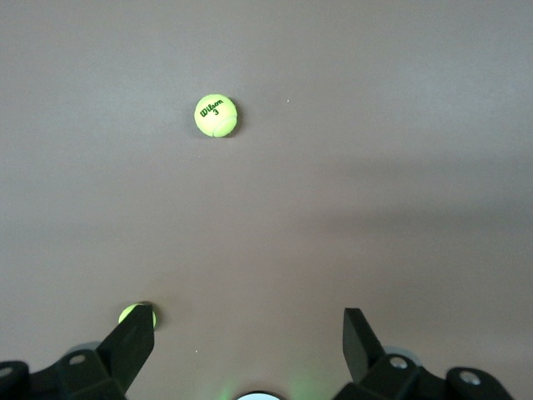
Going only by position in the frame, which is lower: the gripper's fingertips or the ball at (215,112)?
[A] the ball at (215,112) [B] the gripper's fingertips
[B] the gripper's fingertips
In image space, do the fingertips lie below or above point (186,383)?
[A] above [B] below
[A] above
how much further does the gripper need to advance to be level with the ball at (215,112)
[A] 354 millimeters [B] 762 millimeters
[A] 354 millimeters
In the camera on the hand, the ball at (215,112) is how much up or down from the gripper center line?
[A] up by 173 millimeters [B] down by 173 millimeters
[A] up by 173 millimeters
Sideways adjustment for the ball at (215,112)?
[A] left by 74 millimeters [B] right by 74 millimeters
[A] left by 74 millimeters
